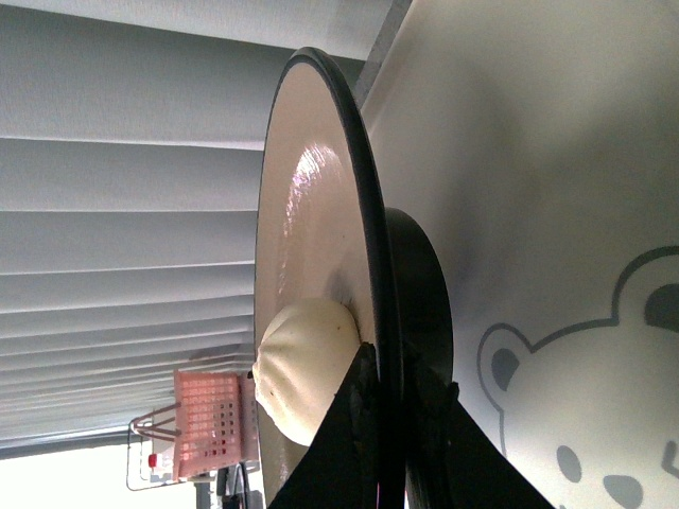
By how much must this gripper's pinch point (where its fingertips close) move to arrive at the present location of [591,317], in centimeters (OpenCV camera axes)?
(6.5, -0.6, 2.1)

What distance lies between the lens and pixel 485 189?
16.7cm

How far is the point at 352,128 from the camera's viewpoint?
0.09m

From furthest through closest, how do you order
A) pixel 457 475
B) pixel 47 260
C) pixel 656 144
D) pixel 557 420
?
pixel 47 260, pixel 557 420, pixel 656 144, pixel 457 475

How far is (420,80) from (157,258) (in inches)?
18.62

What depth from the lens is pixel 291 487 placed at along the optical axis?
0.06m

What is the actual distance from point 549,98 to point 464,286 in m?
0.08

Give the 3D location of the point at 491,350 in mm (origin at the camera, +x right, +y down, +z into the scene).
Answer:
(59, 35, 163)

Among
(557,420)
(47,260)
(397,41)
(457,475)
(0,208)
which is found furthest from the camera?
(47,260)

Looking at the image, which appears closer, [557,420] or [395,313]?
[395,313]

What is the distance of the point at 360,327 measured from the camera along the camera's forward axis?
0.510 feet

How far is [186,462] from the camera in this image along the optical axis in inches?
42.22

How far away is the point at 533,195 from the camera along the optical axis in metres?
0.14

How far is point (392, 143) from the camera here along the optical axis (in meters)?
0.24

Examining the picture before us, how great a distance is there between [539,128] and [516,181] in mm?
20

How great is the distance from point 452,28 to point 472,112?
40 millimetres

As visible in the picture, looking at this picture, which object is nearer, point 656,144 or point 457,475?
point 457,475

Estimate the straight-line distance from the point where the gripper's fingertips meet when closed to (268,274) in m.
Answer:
0.17

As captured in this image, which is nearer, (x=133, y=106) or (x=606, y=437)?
(x=606, y=437)

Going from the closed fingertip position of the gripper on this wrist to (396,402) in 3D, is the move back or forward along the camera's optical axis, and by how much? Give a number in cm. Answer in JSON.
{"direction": "back", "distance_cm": 2.4}

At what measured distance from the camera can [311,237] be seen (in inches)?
8.24

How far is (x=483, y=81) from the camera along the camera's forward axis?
164mm

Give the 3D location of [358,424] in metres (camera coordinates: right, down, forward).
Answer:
(0.003, 0.028, 0.070)

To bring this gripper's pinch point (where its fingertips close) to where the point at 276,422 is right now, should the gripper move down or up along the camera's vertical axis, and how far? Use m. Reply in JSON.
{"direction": "down", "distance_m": 0.038}

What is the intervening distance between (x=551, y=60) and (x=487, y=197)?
5.2 cm

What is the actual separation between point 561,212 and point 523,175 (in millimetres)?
22

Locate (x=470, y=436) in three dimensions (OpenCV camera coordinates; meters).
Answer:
(0.021, 0.029, 0.068)
